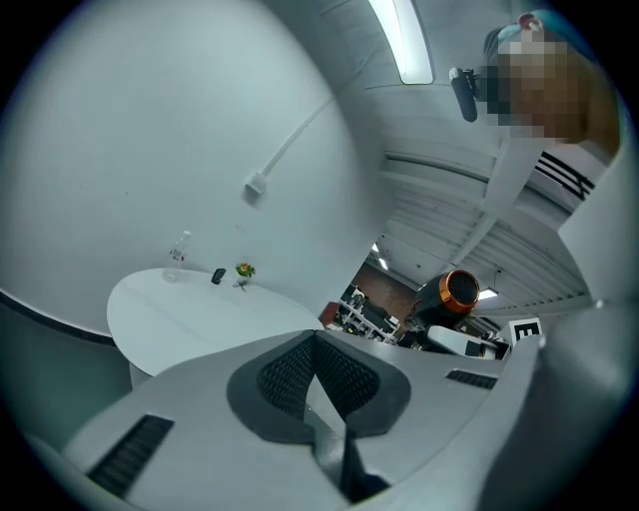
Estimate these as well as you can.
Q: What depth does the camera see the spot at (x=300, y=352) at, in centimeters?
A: 8.7 centimeters
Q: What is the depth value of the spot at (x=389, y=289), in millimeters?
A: 5171 millimeters
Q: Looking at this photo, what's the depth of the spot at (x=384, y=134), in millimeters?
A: 1226 millimeters
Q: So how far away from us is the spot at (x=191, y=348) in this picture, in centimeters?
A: 32.7 centimeters
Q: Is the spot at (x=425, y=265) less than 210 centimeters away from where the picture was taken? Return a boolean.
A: false
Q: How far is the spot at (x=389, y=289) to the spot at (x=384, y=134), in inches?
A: 199.2 inches
